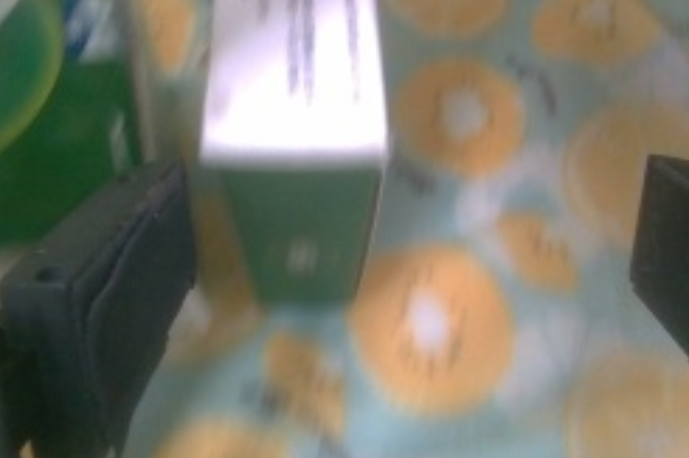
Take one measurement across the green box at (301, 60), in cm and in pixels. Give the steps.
Actual size ~ 2.8 cm
Opposite edges: (209, 60), (381, 60)
Size in the image = 381 - 209 = 172 px
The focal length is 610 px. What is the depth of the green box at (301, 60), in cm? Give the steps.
Depth = focal length * actual size / size in the image = 610 * 2.8 / 172 = 9.9 cm
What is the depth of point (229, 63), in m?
0.10
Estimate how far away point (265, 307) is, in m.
0.17
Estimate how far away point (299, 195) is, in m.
0.10
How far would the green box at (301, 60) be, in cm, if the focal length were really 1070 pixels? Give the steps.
Depth = focal length * actual size / size in the image = 1070 * 2.8 / 172 = 17.4 cm
